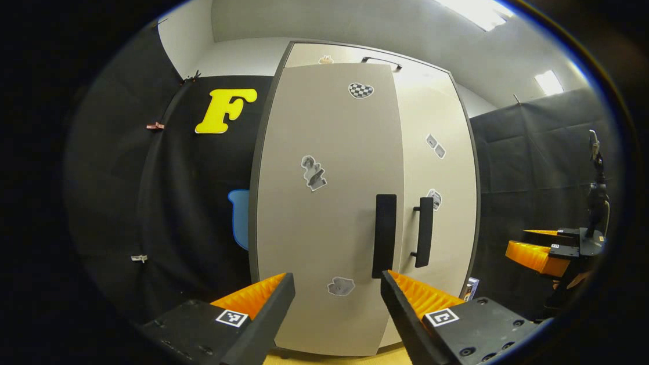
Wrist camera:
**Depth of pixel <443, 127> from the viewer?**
~37.6 centimetres

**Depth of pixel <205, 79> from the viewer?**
~75.6 centimetres

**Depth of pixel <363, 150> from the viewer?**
~28.1 centimetres

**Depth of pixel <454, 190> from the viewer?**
~34.6 centimetres

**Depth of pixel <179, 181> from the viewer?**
~67.1 centimetres

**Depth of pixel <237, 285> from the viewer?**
~70.7 centimetres

